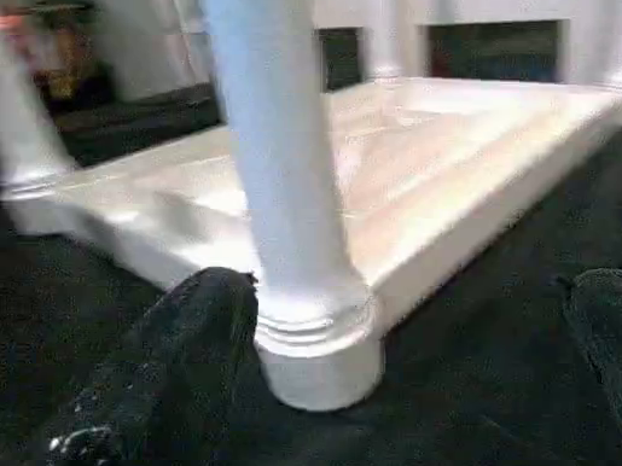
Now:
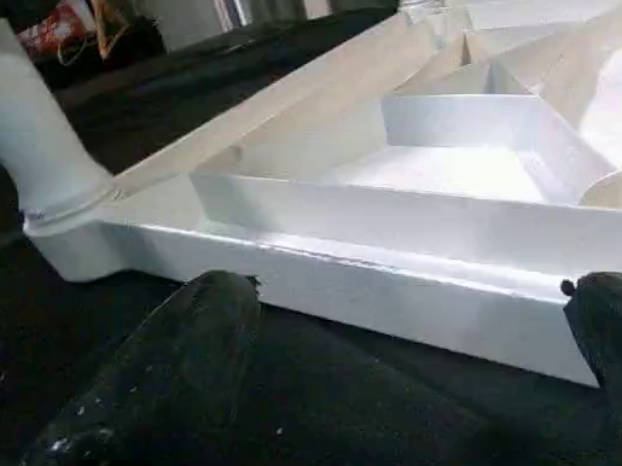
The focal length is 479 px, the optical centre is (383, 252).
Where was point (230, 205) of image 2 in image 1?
[194, 224]
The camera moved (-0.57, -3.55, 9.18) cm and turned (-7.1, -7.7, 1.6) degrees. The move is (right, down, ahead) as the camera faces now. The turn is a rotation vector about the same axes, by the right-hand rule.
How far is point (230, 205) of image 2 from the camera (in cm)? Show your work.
Same point in image 1: (194, 224)
Lens distortion: small
Without the rotation = (194, 224) rotated by (7.1, 7.7, -1.6) degrees = (262, 170)
Disparity in y = 170 - 205 = -35 px
Pixels from centre = 170 - 252 = -82 px
Depth = (focal length * move down - pixels from centre * move ahead) / disparity = (479 * (-3.55) - (-82) * 9.18) / (-35) = (-1700.45 - (-752.76)) / (-35) = -947.69 / (-35) = 27.1 cm
